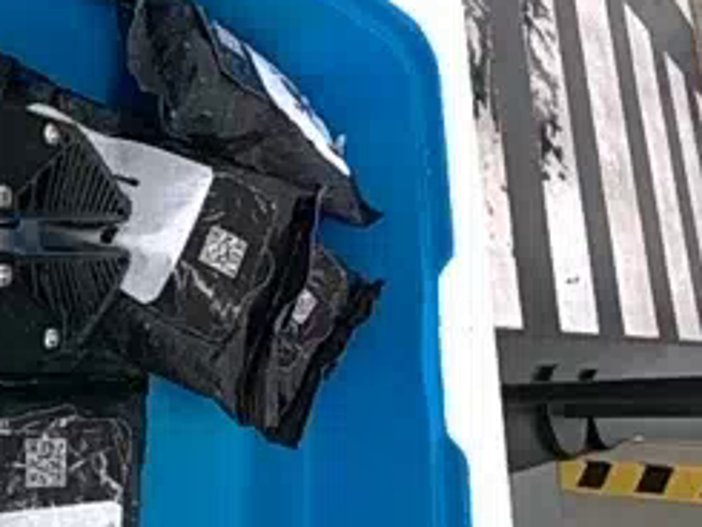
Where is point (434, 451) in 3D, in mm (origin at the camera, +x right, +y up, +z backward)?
(35, -80, -274)

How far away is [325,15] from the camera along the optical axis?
0.277 m

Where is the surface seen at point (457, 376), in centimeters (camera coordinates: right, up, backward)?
(6.9, -7.4, -41.7)

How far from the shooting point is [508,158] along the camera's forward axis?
234.6 cm

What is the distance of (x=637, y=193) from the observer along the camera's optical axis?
353.5 centimetres

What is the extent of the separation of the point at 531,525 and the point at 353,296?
6.528 feet

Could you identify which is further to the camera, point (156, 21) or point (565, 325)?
point (565, 325)

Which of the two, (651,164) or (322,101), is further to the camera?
(651,164)

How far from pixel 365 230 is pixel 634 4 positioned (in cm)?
479.6

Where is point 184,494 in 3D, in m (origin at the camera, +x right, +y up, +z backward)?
(-0.066, -0.092, -0.248)

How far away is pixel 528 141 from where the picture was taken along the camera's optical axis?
2516 millimetres

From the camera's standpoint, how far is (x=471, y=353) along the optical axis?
0.438 metres

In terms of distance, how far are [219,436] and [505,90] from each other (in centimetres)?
237.6

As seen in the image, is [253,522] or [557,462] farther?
[557,462]

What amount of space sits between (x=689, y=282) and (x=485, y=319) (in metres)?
4.084

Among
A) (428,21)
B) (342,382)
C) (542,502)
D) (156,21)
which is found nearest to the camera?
(156,21)

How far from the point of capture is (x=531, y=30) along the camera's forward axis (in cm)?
274.9

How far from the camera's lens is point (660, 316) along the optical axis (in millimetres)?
3432

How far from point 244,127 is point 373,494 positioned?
16.8cm

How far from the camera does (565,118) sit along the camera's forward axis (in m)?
2.884

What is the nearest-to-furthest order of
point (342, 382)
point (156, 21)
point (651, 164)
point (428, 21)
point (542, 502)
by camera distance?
point (156, 21) → point (342, 382) → point (428, 21) → point (542, 502) → point (651, 164)

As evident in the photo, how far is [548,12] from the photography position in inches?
116.60

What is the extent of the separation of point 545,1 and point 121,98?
3.138 m
